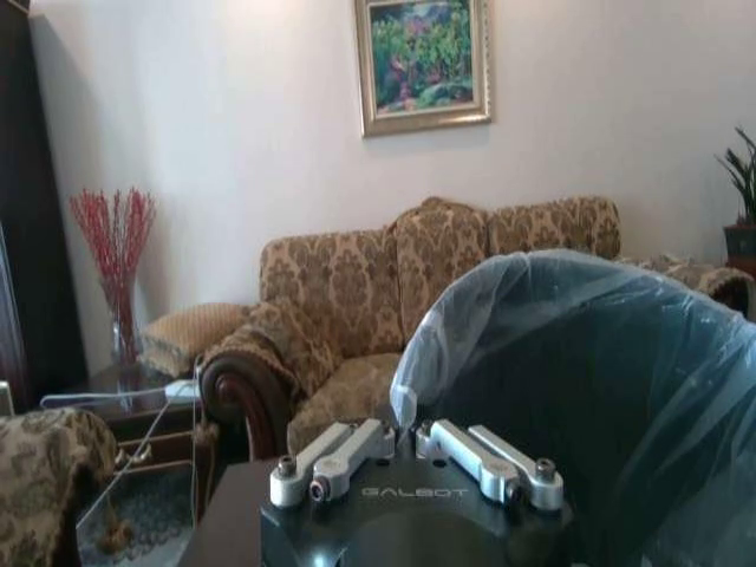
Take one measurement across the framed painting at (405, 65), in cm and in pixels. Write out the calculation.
Physical size ≈ 78.1 cm
Opposite edges: (359, 68), (488, 62)
Size in pixels = √((488 − 359)² + (68 − 62)²) = 129 px
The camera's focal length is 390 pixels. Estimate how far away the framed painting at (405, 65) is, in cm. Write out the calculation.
Distance from the camera = focal length × physical size / size in pixels = 390 × 78.1 / 129 = 236.1 cm
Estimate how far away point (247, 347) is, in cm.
153.7
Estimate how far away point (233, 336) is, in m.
1.62
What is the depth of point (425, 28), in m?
2.29
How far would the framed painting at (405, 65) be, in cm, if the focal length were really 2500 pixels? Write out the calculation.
Distance from the camera = focal length × physical size / size in pixels = 2500 × 78.1 / 129 = 1513.6 cm
